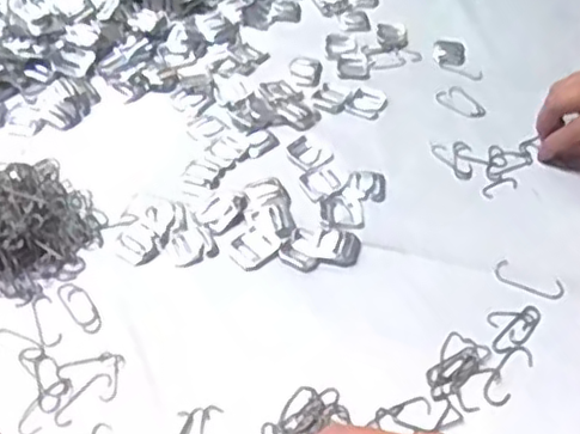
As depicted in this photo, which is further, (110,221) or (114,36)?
(114,36)

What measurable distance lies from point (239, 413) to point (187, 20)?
0.431 metres

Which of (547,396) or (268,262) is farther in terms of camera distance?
(268,262)

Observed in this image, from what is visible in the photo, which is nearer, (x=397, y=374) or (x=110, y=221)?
(x=397, y=374)

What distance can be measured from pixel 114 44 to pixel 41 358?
0.338 metres

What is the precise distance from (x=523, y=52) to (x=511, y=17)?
63 millimetres

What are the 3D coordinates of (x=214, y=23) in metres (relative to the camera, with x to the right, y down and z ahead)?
(-0.075, -0.194, 0.762)

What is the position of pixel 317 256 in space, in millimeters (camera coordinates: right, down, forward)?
(21, 30, 556)

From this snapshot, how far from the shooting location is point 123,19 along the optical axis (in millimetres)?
743

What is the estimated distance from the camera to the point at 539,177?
1.999ft

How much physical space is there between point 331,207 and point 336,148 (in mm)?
69

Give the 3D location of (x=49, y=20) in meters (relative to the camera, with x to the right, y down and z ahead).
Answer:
(-0.224, -0.184, 0.729)

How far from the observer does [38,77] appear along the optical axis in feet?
2.296

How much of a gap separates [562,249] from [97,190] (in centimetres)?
36.9

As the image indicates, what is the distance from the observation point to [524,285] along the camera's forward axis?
1.762 feet

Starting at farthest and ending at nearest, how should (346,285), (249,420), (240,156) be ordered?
(240,156) > (346,285) > (249,420)

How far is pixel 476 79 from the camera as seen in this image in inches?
27.61

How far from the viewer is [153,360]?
1.647 feet

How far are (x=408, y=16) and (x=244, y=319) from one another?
411 mm

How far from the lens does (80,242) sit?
0.570 metres

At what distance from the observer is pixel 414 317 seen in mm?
522

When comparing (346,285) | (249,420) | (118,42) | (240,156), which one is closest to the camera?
(249,420)

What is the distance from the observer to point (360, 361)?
0.494 metres
